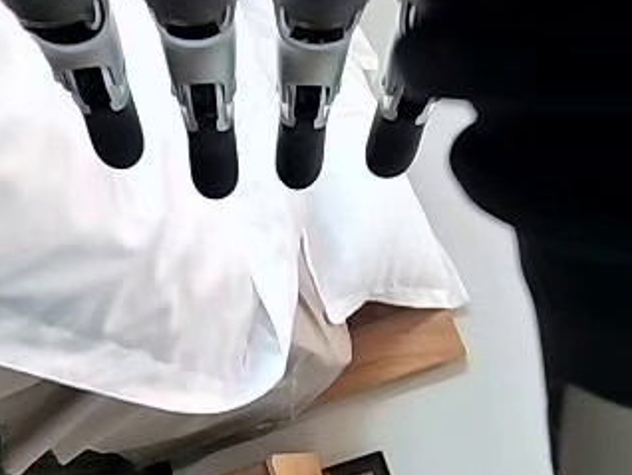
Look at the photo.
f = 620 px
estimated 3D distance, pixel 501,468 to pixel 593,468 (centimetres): 128.6
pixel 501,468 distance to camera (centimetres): 125.2
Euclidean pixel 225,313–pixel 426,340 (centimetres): 90.0
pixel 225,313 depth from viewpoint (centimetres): 50.2
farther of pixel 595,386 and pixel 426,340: pixel 426,340
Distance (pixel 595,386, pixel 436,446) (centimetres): 130.5
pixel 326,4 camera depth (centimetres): 12.8
